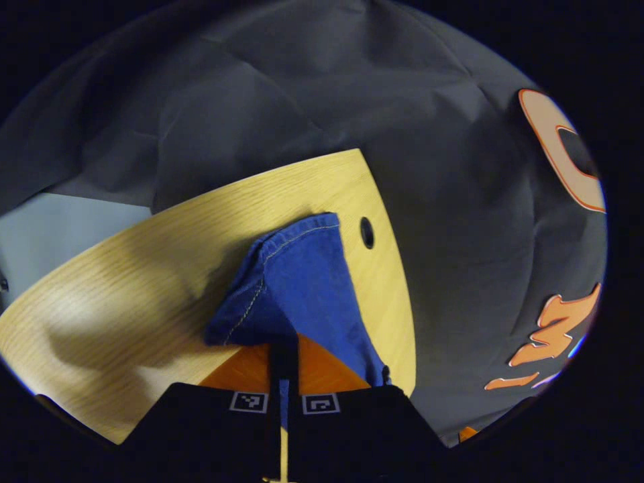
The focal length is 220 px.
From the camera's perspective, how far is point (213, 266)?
12.8 centimetres

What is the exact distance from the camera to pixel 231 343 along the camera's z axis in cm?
11.3

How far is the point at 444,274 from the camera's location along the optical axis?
1.546ft

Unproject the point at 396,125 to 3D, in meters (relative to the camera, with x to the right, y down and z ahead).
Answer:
(0.163, -0.264, 0.362)

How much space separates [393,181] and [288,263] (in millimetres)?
373

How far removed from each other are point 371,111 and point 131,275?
0.475 metres

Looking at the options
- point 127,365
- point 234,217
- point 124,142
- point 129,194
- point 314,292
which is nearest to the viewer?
point 127,365

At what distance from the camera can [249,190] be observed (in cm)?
16.9

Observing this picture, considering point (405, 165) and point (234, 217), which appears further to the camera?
point (405, 165)

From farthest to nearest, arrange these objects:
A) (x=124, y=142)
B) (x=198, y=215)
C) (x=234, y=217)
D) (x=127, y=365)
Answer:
(x=124, y=142) → (x=234, y=217) → (x=198, y=215) → (x=127, y=365)

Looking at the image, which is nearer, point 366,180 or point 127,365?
point 127,365

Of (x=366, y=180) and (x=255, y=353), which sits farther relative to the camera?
(x=366, y=180)

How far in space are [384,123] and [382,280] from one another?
0.357 meters

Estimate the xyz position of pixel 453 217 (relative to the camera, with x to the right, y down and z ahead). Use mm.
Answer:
(286, -58, 396)

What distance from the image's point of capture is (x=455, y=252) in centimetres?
42.7

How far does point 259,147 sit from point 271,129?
0.063 metres

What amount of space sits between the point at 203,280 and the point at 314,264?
10.8cm

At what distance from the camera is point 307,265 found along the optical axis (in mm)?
194

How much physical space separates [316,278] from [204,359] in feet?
0.423

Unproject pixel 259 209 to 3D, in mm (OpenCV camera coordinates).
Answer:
(-52, -31, 174)

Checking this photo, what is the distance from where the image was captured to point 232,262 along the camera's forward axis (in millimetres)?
141

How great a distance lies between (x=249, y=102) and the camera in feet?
1.114

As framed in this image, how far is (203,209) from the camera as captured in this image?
12.9 cm
